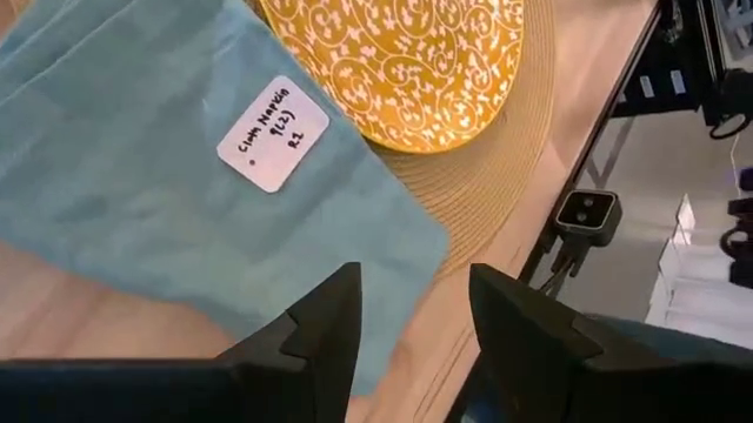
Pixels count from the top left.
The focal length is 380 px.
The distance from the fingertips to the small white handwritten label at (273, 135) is 123 mm.
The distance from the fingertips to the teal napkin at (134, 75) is 150 mm.
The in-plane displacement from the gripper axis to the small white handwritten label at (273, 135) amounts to 65 mm to the left and 27 mm up.
